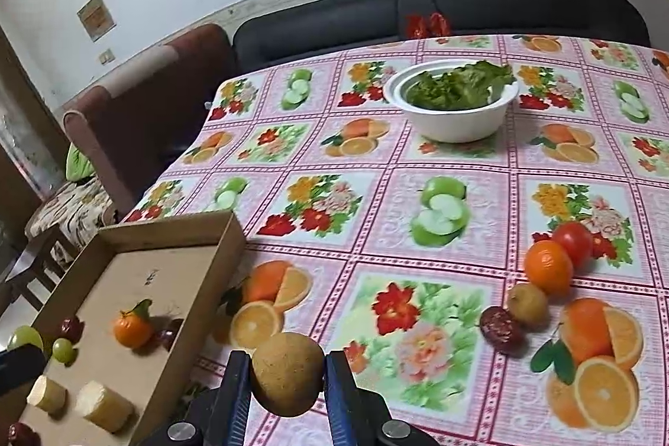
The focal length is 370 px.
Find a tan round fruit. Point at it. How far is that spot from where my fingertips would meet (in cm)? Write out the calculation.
Where the fingertips would meet: pixel (288, 368), depth ≈ 12.9 cm
Tan round fruit: pixel (286, 361), depth ≈ 11.2 cm
Ahead = object depth − fingertip depth = 11.2 − 12.9 = -1.7 cm
Right of the fingertips ≈ -0.1 cm
Down from the fingertips ≈ -0.7 cm
Total distance = √(ahead² + right² + down²) = √((-1.7)² + (-0.1)² + (-0.7)²) = 1.8 cm
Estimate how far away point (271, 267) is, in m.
0.312
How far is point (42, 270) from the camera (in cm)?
152.6
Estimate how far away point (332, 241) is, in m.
0.307
